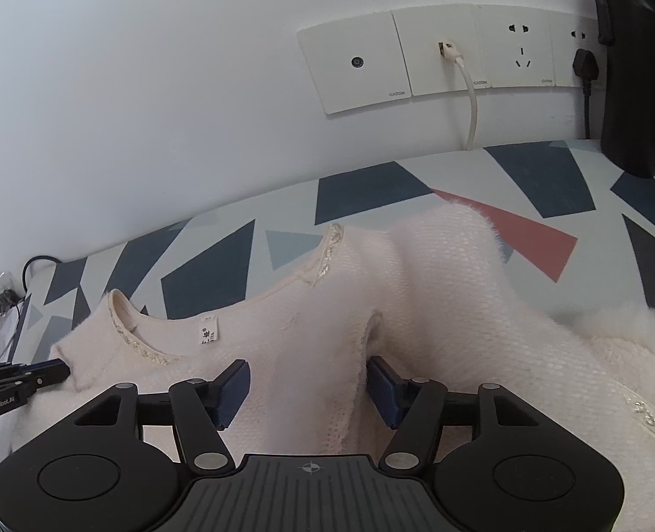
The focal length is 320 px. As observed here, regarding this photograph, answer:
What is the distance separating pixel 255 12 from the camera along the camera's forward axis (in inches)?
8.64

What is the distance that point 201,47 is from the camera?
0.782 ft

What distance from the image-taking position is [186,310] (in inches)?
10.15

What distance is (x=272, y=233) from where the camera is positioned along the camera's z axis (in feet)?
0.964

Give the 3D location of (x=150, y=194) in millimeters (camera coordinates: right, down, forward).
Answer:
(-212, -91, 348)

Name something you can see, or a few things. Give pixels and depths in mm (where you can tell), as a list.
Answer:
- small white label [208,329]: 230 mm
- white cable [470,104]

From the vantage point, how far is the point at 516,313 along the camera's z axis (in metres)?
0.121

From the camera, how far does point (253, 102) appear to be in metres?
0.283

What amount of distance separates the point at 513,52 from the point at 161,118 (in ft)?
1.198

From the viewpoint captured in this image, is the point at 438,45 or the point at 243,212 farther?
the point at 243,212

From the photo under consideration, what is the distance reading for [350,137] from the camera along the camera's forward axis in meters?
0.312

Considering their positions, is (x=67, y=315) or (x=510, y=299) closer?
(x=510, y=299)

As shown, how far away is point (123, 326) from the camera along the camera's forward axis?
255 mm

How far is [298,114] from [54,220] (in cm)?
38.9

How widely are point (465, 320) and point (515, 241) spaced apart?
0.124 metres

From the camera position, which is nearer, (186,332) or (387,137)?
(186,332)

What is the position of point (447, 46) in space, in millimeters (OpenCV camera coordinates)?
(114, -205, 237)

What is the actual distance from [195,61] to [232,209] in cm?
16.7
